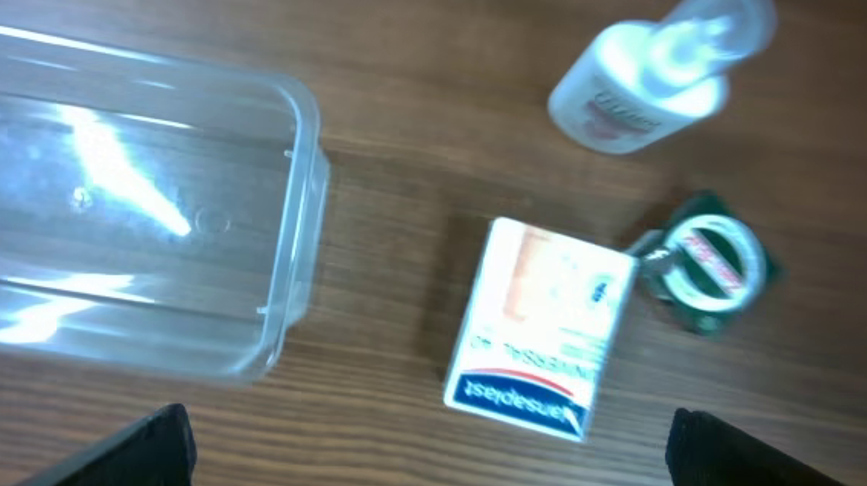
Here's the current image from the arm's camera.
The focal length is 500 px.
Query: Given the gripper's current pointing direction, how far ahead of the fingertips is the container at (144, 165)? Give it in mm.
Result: approximately 223 mm
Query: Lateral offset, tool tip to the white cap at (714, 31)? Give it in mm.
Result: right 101 mm
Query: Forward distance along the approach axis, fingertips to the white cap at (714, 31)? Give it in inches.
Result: approximately 5.1 in
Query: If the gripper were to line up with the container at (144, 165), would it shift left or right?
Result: left
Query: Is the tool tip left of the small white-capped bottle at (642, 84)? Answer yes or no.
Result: yes
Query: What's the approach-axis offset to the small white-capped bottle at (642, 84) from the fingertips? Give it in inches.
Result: approximately 6.2 in
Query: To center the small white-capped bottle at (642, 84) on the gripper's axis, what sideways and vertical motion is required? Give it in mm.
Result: right 87 mm; up 47 mm
